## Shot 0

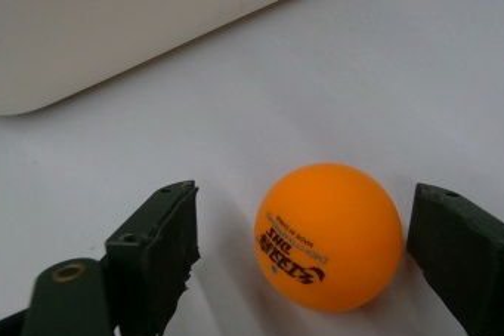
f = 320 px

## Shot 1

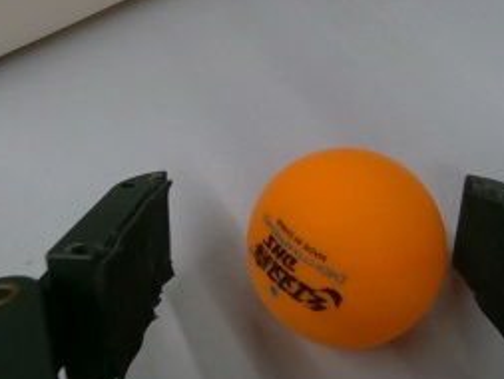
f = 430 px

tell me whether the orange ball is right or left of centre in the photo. right
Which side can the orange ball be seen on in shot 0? right
